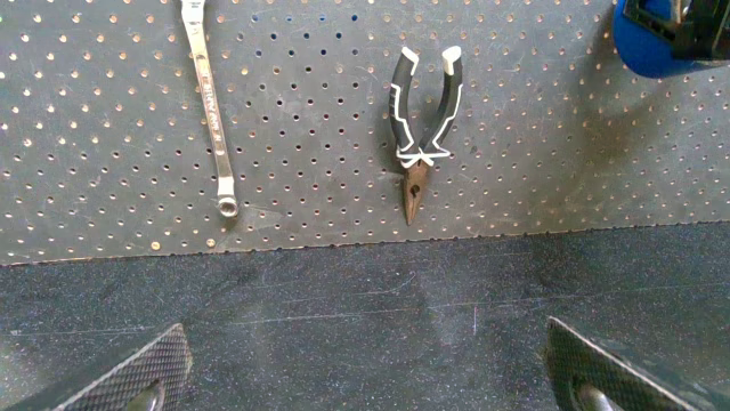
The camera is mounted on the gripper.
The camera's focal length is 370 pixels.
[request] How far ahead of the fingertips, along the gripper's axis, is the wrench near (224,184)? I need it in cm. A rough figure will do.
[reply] about 22 centimetres
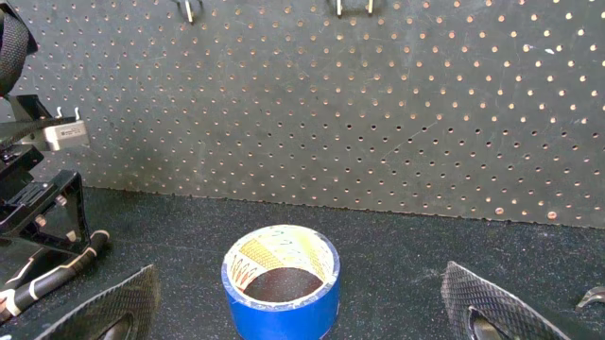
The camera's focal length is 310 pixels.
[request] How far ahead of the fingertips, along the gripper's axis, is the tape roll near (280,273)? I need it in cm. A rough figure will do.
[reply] about 14 centimetres
